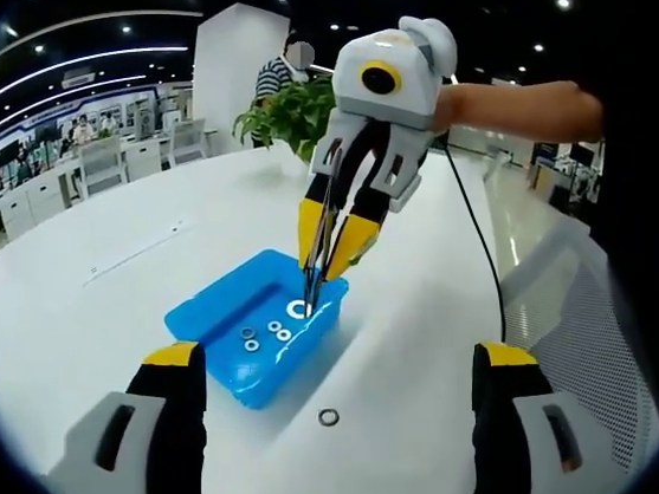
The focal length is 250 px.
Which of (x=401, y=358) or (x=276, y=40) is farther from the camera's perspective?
(x=276, y=40)

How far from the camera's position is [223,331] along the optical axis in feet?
0.839

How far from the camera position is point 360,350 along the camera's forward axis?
0.833ft

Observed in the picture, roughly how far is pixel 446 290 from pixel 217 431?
1.133ft

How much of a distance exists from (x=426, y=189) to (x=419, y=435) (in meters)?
0.755

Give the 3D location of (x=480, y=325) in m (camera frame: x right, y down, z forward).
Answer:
(0.201, 0.108, 0.279)

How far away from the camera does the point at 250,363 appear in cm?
22.6

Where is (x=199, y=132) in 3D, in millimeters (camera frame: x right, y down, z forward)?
(-1506, -1285, 2376)

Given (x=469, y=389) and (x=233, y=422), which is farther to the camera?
(x=469, y=389)

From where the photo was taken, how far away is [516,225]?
2.651 metres

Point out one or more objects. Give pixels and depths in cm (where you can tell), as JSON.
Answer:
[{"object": "tweezers", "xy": [317, 267]}, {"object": "blue container", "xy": [208, 316], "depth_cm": 24.8}]

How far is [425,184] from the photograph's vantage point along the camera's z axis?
2.737 ft

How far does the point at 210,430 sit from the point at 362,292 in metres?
0.255

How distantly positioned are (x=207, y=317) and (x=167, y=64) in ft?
19.619

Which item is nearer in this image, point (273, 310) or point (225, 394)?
point (225, 394)

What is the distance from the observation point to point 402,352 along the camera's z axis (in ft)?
0.824

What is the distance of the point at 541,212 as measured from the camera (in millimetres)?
3212

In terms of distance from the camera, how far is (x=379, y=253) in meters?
0.426
